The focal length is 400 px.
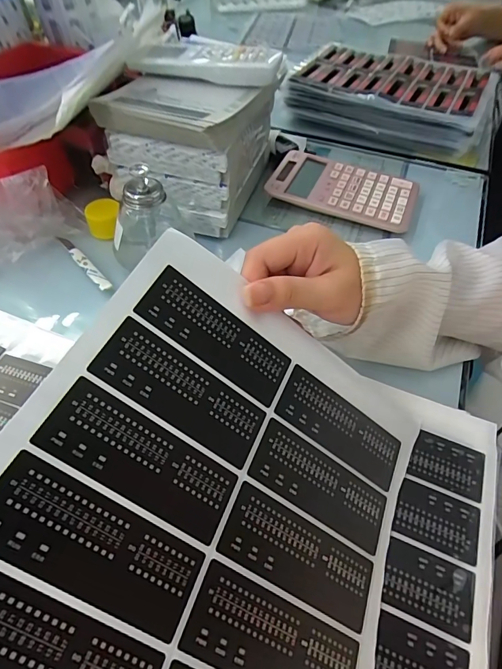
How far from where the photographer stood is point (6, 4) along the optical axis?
575mm

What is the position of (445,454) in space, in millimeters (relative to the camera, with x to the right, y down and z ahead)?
(133, 82, 277)

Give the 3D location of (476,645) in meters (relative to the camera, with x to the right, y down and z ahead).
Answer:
(0.122, 0.168, 0.218)

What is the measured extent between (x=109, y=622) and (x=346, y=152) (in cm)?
60.7

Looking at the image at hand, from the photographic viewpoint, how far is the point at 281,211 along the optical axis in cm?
50.1

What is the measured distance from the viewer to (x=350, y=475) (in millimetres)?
246

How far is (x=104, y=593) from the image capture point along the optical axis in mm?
161

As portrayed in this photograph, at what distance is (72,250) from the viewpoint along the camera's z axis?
433 mm

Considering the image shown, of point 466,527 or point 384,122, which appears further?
point 384,122

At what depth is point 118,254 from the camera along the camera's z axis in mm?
416

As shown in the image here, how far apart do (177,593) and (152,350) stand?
11.1 centimetres

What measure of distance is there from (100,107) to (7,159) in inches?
4.53

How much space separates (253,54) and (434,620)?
19.45 inches

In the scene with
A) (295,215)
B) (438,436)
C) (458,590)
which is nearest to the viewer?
(458,590)

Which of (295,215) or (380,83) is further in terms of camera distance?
(380,83)

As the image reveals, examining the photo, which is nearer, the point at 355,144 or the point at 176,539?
the point at 176,539

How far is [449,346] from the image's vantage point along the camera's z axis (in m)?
0.356

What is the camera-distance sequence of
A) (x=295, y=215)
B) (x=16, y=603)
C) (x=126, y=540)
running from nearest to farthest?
(x=16, y=603), (x=126, y=540), (x=295, y=215)

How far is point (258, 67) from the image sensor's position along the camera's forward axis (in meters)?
0.397

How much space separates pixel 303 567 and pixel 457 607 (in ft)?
0.309

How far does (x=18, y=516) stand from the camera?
0.517 ft

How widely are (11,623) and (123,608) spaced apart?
0.040 meters

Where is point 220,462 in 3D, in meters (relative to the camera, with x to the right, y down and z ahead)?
(-0.016, 0.066, 0.209)
